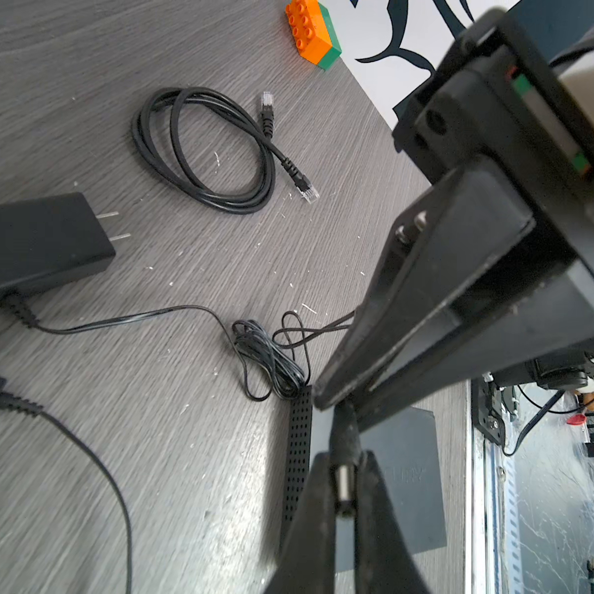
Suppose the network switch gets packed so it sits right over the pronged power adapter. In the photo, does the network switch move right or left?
left
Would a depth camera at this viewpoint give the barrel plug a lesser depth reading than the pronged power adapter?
yes
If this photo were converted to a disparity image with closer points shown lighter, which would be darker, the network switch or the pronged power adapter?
the network switch
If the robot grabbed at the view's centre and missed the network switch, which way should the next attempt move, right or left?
right
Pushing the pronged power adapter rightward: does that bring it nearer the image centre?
yes
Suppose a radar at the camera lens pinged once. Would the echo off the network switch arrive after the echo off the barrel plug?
yes
